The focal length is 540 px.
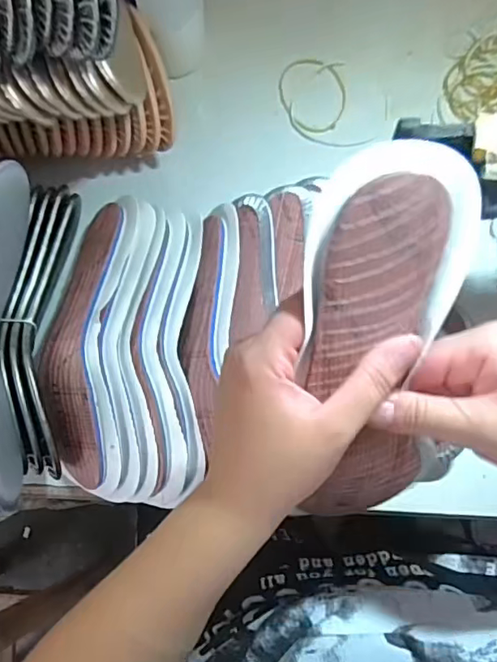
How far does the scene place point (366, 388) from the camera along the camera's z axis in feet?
0.893

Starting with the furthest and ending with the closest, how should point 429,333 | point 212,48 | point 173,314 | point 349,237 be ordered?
point 212,48 > point 173,314 > point 429,333 > point 349,237

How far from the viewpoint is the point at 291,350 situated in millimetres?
271

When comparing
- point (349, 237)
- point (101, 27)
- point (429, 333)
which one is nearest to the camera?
point (349, 237)

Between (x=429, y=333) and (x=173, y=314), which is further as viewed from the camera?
(x=173, y=314)

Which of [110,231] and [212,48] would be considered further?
[212,48]

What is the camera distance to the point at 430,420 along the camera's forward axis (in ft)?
0.906

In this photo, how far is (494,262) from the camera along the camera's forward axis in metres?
0.494

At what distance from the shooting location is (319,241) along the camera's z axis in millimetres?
257

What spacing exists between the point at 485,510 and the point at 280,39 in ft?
1.443

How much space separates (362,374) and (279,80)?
13.81 inches

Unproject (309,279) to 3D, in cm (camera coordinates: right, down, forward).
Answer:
(2.6, -1.9, 26.2)

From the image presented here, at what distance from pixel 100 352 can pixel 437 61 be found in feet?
1.224

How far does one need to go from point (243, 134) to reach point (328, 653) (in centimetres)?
42.4

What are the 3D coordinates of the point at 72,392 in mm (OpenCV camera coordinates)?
(-139, 51, 413)

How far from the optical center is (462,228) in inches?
10.61

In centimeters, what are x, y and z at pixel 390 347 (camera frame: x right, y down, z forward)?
(6.8, 1.2, 27.8)

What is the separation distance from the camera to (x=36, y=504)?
3.906ft

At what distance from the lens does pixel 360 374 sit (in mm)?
275

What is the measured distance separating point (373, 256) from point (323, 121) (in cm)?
29.8

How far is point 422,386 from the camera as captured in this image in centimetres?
29.8

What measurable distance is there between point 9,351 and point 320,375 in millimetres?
253

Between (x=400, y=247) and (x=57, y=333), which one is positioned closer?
(x=400, y=247)
